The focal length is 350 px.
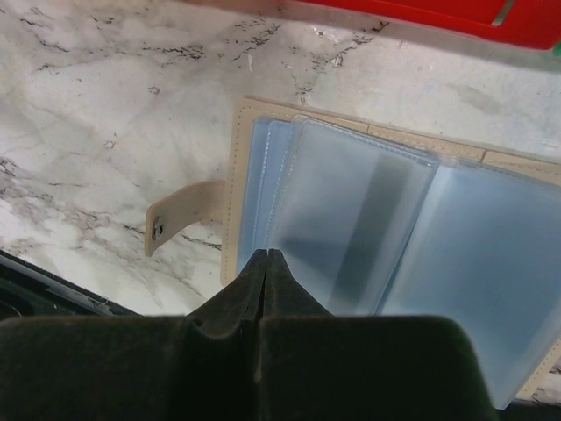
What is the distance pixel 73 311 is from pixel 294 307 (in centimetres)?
24.7

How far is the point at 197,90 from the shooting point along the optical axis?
15.6 cm

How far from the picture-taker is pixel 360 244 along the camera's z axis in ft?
0.488

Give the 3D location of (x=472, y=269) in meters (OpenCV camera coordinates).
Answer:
(0.076, 0.023, 0.138)

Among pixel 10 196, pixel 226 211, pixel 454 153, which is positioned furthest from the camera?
pixel 10 196

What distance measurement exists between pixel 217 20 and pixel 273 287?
112 mm

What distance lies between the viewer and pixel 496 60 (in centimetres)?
11.7

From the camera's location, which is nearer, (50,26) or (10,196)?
(50,26)

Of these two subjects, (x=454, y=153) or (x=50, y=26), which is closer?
(x=454, y=153)

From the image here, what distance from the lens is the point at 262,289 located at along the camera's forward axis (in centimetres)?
9.9

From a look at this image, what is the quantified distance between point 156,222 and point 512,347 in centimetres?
15.5

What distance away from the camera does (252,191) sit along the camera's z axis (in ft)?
0.538

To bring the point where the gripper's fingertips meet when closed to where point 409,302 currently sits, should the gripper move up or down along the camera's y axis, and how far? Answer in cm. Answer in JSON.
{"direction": "down", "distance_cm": 2.1}

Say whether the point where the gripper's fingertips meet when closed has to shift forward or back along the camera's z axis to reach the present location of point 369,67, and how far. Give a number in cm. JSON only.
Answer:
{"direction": "back", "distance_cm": 1.9}

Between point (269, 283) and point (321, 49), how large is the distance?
92 mm

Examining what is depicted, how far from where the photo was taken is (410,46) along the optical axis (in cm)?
12.3

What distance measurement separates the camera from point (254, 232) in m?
0.171

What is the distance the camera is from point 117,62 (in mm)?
163

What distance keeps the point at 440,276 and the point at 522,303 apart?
0.031m

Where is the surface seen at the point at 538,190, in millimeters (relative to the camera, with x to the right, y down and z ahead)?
(94, -8, 124)

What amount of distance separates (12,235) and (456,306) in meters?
0.286

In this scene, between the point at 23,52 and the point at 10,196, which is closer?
the point at 23,52

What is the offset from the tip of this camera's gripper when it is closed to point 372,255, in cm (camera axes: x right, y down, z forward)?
(4.5, -0.1, 0.0)

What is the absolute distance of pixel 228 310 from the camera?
0.083 meters

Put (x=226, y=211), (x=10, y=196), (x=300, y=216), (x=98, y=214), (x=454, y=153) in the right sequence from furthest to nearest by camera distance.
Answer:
(x=10, y=196), (x=98, y=214), (x=226, y=211), (x=300, y=216), (x=454, y=153)

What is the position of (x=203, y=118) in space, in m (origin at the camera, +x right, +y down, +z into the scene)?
(-0.037, -0.044, 0.160)

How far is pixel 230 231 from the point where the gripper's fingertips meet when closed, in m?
0.039
